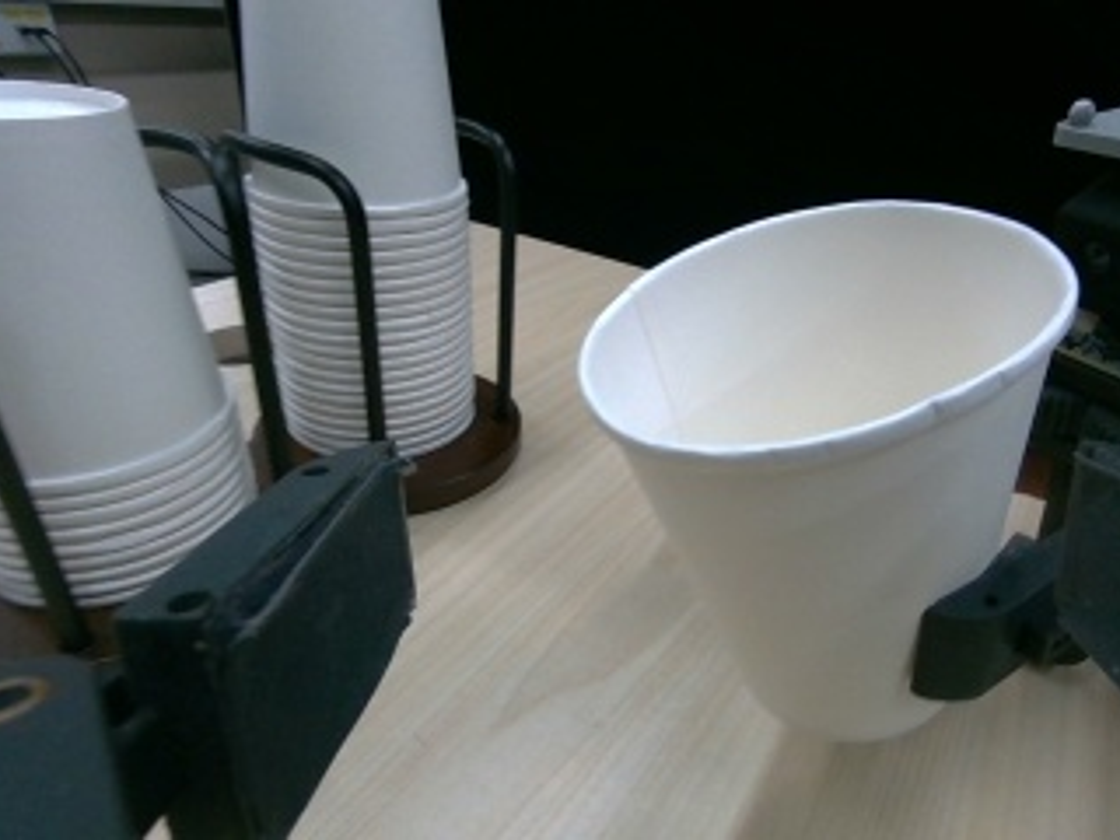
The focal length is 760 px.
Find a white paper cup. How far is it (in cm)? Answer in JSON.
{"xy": [813, 369], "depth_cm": 16.6}
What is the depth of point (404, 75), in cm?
23.8
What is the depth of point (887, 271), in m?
0.155
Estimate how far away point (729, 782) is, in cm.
20.7
